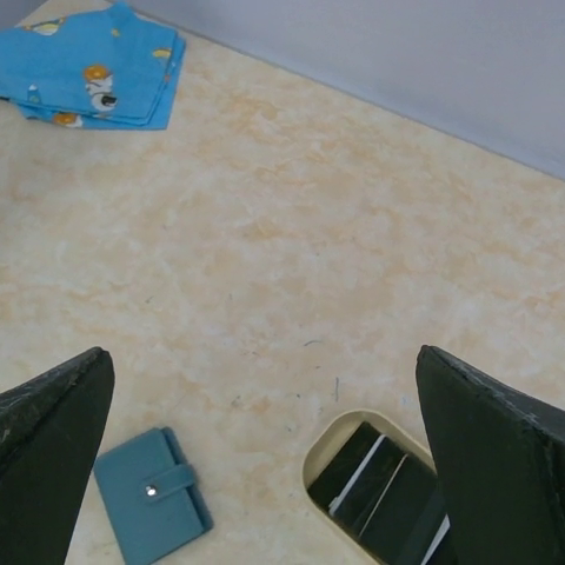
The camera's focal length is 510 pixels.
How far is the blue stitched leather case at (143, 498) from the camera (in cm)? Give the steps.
True size ≈ 8.0 cm
Endpoints: (108, 512), (194, 480)
Size in the image = √((194 − 108)² + (512 − 480)²) = 92 px
Depth = focal length × true size ÷ size in the image = 510 × 8.0 ÷ 92 = 44.3 cm
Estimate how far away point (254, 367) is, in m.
0.52
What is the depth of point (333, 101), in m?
0.70
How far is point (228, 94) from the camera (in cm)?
71.5
